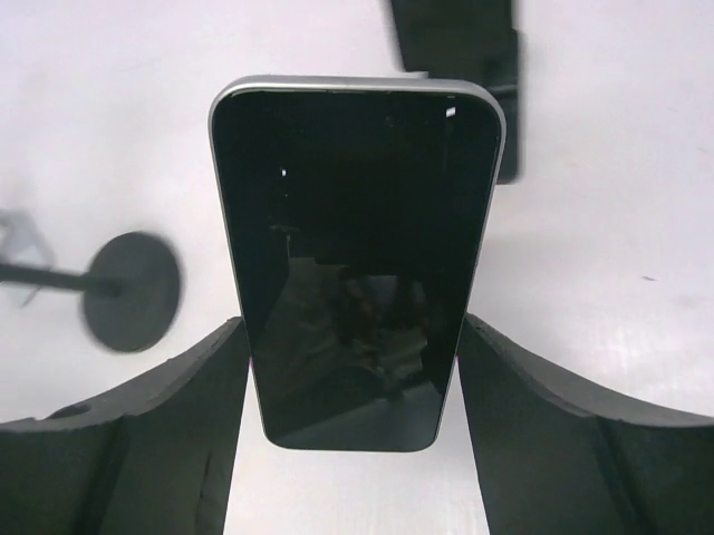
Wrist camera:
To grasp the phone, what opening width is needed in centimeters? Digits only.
7.2
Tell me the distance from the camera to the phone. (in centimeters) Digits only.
11.3
